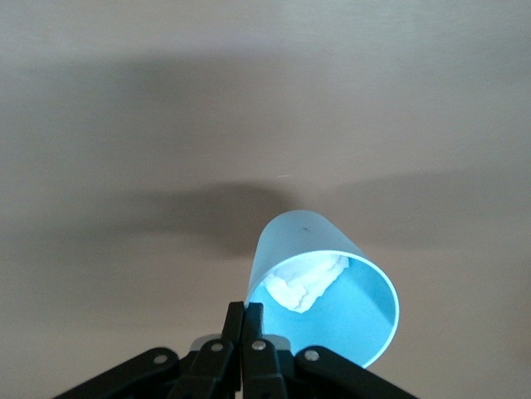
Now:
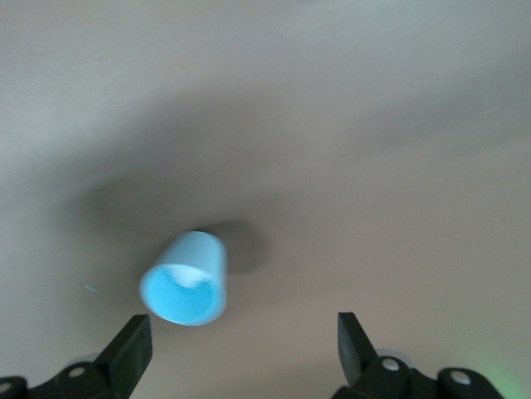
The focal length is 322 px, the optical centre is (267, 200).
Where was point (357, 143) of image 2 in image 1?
[121, 168]
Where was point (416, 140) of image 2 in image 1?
[194, 186]
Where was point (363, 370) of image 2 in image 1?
on the gripper
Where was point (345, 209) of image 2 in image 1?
[107, 241]
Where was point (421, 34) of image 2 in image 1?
[203, 58]
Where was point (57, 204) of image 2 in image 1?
out of view
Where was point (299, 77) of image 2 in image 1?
[43, 63]
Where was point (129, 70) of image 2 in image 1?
out of view
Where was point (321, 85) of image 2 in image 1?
[74, 82]
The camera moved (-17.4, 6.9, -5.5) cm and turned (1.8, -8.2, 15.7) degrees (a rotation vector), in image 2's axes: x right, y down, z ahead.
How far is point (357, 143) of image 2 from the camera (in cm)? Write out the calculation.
Match in image 1: (121, 168)
Lens distortion: small
Without the rotation = (121, 168) rotated by (-1.8, 8.2, -15.7) degrees = (171, 212)
Disparity in x = 171 - 357 = -186 px
Pixels from centre = 171 - 267 = -96 px
Depth = (focal length · move right - pixels from centre · move ahead) / disparity = (322 · (-17.4) - (-96) · (-5.5)) / (-186) = (-5602.8 - 528) / (-186) = -6130.8 / (-186) = 33.0 cm
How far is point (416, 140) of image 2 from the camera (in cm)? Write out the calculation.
Match in image 1: (194, 186)
Lens distortion: small
Without the rotation = (194, 186) rotated by (-1.8, 8.2, -15.7) degrees = (241, 210)
Disparity in x = 241 - 416 = -175 px
Pixels from centre = 241 - 267 = -26 px
Depth = (focal length · move right - pixels from centre · move ahead) / disparity = (322 · (-17.4) - (-26) · (-5.5)) / (-175) = (-5602.8 - 143) / (-175) = -5745.8 / (-175) = 32.8 cm
